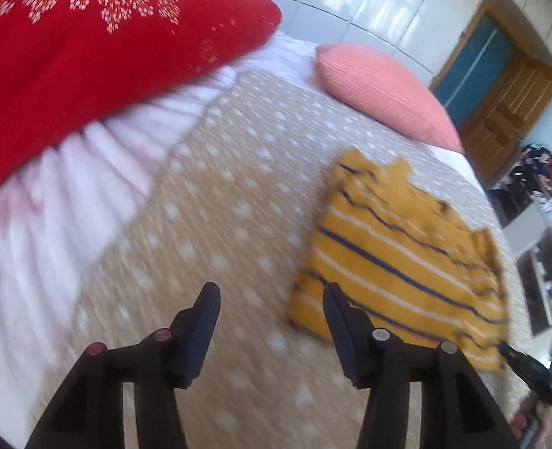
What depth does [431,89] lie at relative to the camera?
2.012m

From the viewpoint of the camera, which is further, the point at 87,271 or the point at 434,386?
the point at 87,271

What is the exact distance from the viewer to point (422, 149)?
525mm

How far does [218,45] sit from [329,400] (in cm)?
46.1

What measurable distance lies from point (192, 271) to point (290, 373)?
10.5 cm

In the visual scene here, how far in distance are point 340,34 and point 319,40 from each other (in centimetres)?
18.2

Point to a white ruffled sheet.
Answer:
(40, 205)

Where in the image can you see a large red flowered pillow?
(79, 52)

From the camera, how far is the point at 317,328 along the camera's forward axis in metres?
0.170

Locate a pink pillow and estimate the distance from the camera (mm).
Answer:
(384, 88), 416 mm

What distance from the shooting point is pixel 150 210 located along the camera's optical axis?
18.3 centimetres

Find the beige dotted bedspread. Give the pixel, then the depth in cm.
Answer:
[212, 237], 19.3 cm

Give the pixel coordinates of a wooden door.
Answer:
[506,107]

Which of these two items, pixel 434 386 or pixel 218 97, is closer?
pixel 434 386

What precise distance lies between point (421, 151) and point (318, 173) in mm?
399

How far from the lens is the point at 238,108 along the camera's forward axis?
316mm

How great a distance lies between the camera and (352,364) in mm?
69

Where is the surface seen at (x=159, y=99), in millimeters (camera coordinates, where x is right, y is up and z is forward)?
(-168, 181, 285)

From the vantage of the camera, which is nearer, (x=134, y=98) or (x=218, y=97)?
(x=134, y=98)

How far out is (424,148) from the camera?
1.757 feet

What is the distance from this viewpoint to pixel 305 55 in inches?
29.82

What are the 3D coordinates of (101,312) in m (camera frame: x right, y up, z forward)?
(-0.119, -0.061, 0.125)
